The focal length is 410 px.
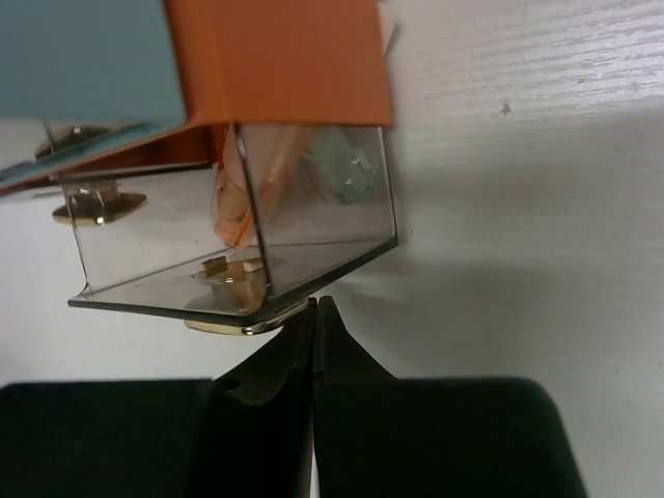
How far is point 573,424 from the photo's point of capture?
0.119 metres

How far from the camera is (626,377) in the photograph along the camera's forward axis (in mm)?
108

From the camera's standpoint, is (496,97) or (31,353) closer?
(496,97)

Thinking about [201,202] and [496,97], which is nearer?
[496,97]

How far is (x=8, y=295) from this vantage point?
380 mm

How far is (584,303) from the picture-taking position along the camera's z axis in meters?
0.109

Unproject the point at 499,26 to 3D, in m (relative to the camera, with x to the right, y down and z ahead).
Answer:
(0.043, -0.058, 0.105)

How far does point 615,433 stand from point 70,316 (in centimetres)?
34.2

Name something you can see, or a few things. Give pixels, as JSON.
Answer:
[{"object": "clear plastic drawer", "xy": [312, 208]}]

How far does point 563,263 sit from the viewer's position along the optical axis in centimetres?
11.0

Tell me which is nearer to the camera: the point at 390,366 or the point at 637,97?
the point at 637,97

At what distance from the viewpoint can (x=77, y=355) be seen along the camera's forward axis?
1.050ft

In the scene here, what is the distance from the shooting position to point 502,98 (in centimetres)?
10.9

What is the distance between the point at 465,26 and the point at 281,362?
9.9 cm

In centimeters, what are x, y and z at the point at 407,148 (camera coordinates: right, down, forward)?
(2.3, -3.2, 12.7)

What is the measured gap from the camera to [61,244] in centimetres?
28.7

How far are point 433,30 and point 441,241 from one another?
6.1 centimetres
